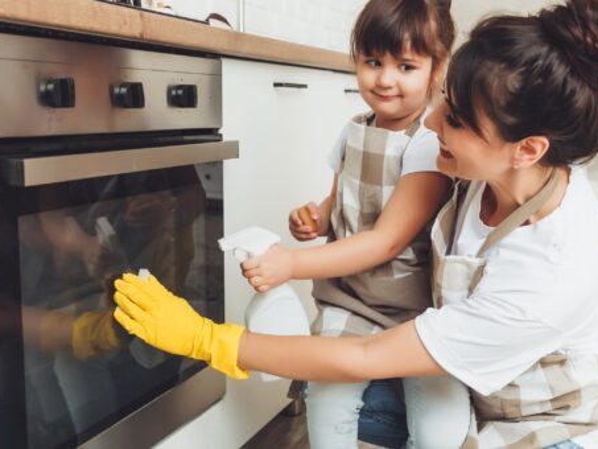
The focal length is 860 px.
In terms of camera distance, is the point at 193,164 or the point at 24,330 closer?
the point at 24,330

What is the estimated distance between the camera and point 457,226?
1.15 metres

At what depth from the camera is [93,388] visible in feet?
3.95

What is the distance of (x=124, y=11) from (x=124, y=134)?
0.61 ft

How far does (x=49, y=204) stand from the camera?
1059 millimetres

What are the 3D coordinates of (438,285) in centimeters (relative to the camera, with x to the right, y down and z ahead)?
(18, 8, 110)

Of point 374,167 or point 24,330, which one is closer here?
point 24,330

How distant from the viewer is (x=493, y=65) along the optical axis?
0.90 m

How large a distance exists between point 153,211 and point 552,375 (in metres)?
0.62

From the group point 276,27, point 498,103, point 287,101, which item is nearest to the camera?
point 498,103

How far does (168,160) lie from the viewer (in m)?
1.25

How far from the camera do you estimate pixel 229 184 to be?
1.51 m

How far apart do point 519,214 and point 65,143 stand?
0.57 meters

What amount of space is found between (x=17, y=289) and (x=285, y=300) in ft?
1.13

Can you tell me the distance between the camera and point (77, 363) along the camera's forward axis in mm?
1163

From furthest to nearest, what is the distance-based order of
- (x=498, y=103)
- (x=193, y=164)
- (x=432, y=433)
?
(x=193, y=164) → (x=432, y=433) → (x=498, y=103)

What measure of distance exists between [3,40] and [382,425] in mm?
753

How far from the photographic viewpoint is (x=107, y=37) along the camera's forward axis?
1.16 metres

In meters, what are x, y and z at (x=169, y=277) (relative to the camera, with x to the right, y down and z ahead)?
(-0.20, 0.08, 1.36)

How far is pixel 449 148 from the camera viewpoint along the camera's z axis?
996 mm

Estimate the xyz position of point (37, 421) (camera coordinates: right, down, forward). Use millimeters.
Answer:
(-321, 244, 1082)

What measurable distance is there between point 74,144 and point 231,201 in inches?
17.2

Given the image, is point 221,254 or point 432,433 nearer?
point 432,433
